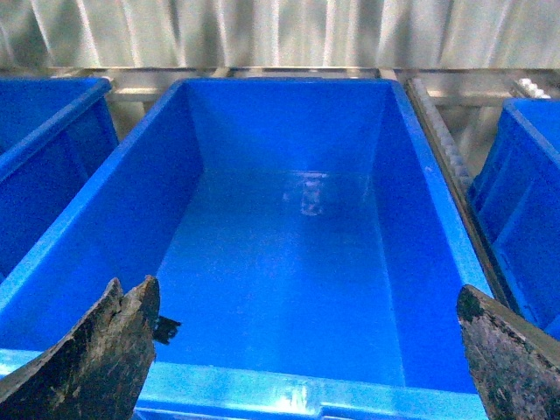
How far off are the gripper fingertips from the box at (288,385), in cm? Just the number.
11.7
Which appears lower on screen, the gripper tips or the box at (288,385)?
the box at (288,385)
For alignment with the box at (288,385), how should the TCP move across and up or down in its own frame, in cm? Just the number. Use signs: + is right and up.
[-0.4, -10.9]
